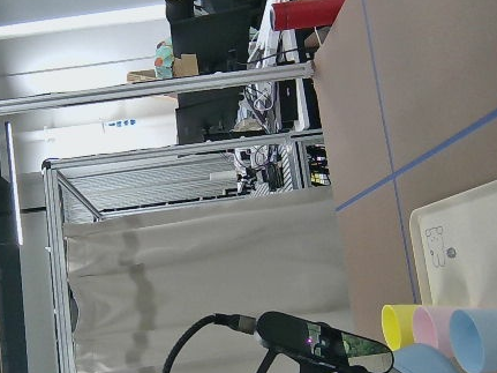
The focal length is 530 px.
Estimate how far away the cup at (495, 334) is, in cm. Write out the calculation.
Actual size ≈ 6.9 cm
Edges: (495, 310), (495, 370)
Size in pixels = 370 - 310 = 60 px
Depth = focal length · actual size / size in pixels = 530 · 6.9 / 60 = 61.0 cm
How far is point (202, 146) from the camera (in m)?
2.052
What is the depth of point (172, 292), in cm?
197.9
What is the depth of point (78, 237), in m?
2.003
